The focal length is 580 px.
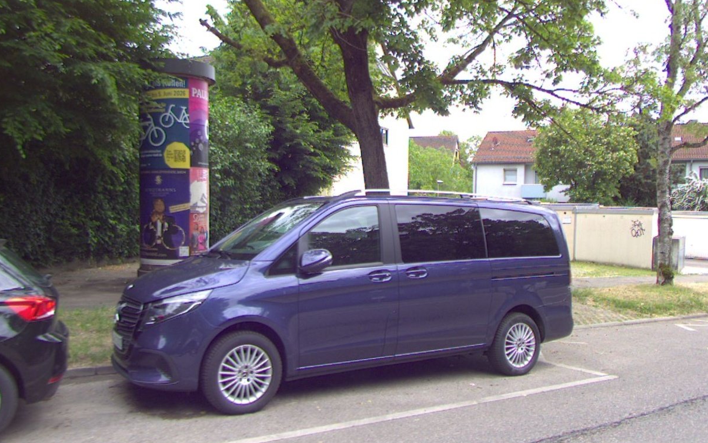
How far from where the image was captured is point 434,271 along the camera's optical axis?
19.0 ft

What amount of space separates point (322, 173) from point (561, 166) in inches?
915

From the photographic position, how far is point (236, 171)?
55.7ft

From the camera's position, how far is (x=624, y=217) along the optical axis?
870 inches

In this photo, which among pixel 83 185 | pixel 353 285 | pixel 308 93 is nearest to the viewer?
pixel 353 285

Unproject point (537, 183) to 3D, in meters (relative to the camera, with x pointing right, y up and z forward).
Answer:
(15.76, 3.12, 50.26)

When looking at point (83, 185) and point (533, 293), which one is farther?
point (83, 185)

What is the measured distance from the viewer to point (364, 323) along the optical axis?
542 centimetres

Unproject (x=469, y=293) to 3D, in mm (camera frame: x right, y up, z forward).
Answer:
(1187, -714, 5969)

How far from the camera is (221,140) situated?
16779 millimetres

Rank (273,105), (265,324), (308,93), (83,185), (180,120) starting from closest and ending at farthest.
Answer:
(265,324) < (308,93) < (180,120) < (83,185) < (273,105)

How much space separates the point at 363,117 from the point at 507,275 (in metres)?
3.86

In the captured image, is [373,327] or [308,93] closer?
[373,327]

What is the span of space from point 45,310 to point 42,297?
0.31 feet

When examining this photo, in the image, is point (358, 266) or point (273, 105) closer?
point (358, 266)

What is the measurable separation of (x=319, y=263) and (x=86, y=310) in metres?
4.58

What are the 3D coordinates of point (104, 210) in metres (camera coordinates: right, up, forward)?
(-5.73, 0.24, 13.18)

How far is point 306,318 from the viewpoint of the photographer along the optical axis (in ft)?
16.7

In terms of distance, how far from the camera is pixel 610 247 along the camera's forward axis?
22377 millimetres

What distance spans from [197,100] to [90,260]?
4.83m

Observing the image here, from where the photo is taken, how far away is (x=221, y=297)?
470 cm

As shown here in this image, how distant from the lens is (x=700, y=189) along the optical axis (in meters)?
36.9

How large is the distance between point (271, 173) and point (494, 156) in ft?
108
